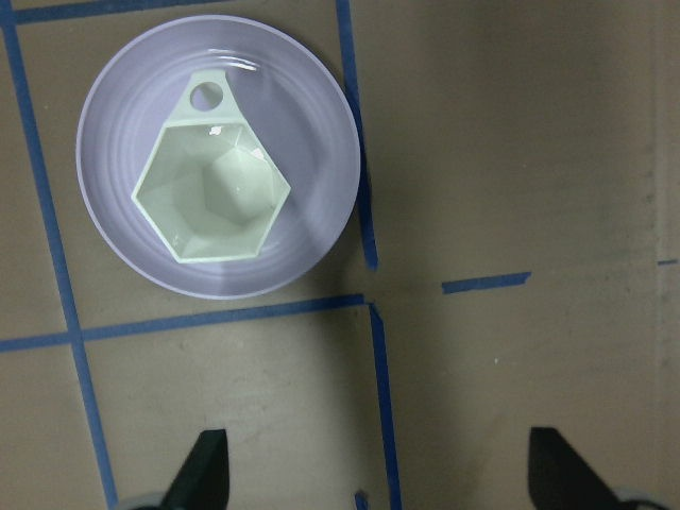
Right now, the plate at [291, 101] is 10.7 inches from the gripper tips.
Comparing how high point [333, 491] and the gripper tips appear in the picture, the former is lower.
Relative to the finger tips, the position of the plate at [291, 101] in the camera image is higher.
